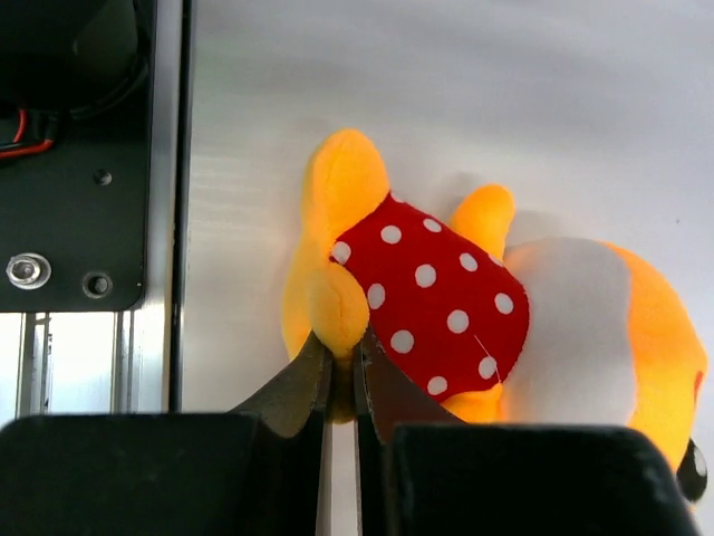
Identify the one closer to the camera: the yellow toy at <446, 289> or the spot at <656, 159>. Checking the yellow toy at <446, 289> against the spot at <656, 159>, the one with less depth is the yellow toy at <446, 289>.
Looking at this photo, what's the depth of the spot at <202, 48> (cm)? Measured from the camera, the spot at <202, 48> is 18.8 cm away.
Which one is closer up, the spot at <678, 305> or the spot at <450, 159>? Comparing the spot at <678, 305> and the spot at <450, 159>, the smaller distance from the camera belongs to the spot at <678, 305>.
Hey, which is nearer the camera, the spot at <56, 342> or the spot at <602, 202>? Between the spot at <56, 342> and the spot at <602, 202>, the one closer to the camera is the spot at <56, 342>.
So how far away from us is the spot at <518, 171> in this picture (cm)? The depth of the spot at <518, 171> is 24.1 cm.
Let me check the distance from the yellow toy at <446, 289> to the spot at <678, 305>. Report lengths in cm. Going straight from the yellow toy at <446, 289> to the spot at <678, 305> covers 8.4 cm.
